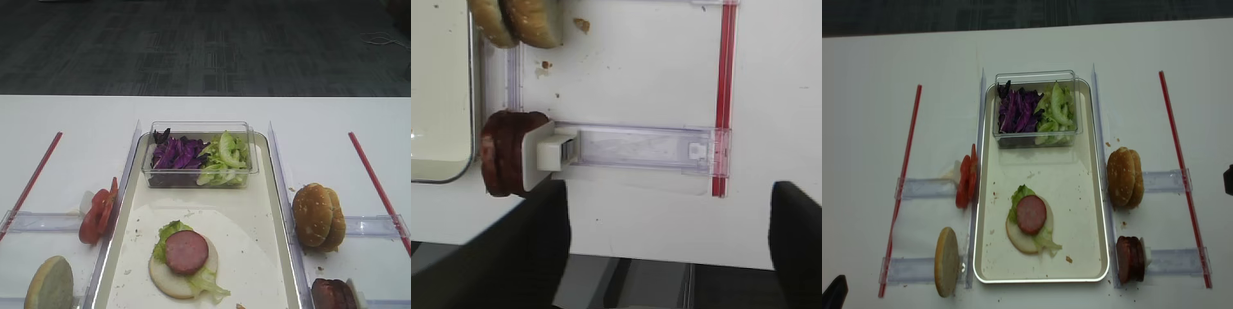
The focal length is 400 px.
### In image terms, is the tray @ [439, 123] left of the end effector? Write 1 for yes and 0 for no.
1

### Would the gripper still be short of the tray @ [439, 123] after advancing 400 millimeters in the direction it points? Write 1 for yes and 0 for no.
0

